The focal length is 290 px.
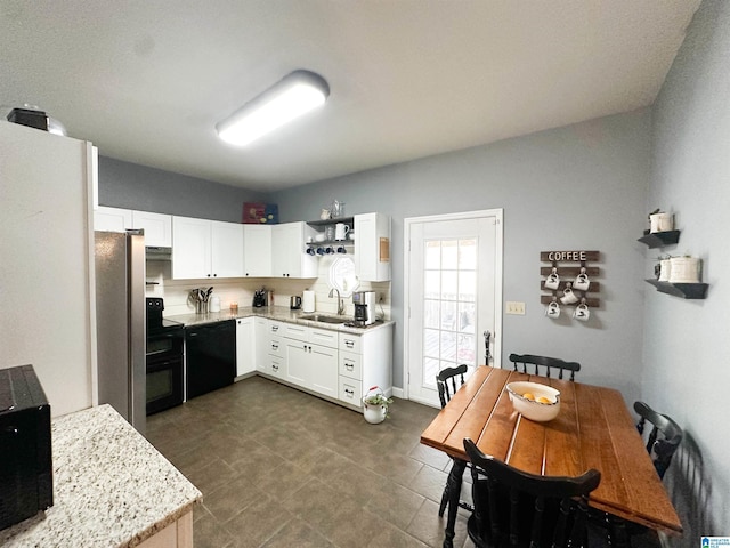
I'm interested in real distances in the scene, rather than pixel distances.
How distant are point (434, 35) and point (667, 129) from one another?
1.59 m

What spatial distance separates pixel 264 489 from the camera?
2029 millimetres

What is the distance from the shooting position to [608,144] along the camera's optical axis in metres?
2.29

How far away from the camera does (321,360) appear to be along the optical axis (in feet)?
11.1

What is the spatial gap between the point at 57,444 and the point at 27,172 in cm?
99

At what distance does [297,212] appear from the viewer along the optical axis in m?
4.48

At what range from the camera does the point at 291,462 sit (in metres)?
2.30

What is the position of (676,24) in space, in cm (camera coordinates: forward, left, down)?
(143, -154, -123)

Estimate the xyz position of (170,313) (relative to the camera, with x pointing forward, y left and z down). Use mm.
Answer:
(3822, 2570, 520)

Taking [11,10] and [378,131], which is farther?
[378,131]

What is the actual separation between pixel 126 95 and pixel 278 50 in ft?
4.12

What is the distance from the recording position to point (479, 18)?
1.40 m

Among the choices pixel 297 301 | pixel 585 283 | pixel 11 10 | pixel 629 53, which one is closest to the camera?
pixel 11 10

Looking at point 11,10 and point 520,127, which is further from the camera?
point 520,127

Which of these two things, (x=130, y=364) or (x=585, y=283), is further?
(x=585, y=283)

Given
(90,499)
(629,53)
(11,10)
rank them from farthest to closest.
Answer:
(629,53) → (11,10) → (90,499)

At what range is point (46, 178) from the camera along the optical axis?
1.11 m

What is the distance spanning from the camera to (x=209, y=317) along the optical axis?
377cm

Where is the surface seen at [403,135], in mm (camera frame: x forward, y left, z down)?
(2682, -354, -1285)

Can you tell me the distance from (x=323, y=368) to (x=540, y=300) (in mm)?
2347

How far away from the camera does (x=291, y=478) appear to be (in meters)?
2.13

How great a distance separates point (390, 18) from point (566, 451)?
2182 millimetres

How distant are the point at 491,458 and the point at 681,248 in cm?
153
